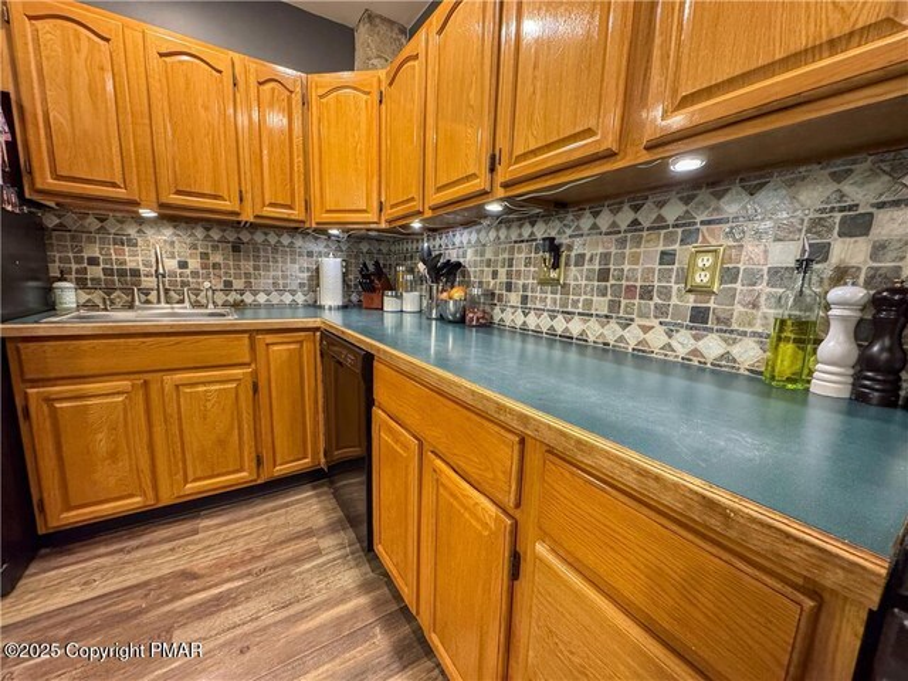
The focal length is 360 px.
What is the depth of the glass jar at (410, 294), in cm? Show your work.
Edges: (409, 271), (411, 313)
Real span ≈ 23.6 cm
Span in the image = √((411 - 409)² + (313 - 271)²) = 42 px
Distance = focal length × real span / span in the image = 360 × 23.6 / 42 = 202.3 cm
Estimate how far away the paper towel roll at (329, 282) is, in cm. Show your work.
Edges: (331, 256), (330, 308)
Real span ≈ 31.3 cm
Span in the image = √((331 - 330)² + (308 - 256)²) = 52 px
Distance = focal length × real span / span in the image = 360 × 31.3 / 52 = 216.7 cm
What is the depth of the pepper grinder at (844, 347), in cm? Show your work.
Edges: (850, 282), (828, 397)
Real span ≈ 23.0 cm
Span in the image = √((850 - 828)² + (397 - 282)²) = 117 px
Distance = focal length × real span / span in the image = 360 × 23.0 / 117 = 70.8 cm
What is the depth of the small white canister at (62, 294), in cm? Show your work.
Edges: (64, 278), (64, 311)
Real span ≈ 15.2 cm
Span in the image = 311 - 278 = 33 px
Distance = focal length × real span / span in the image = 360 × 15.2 / 33 = 165.8 cm
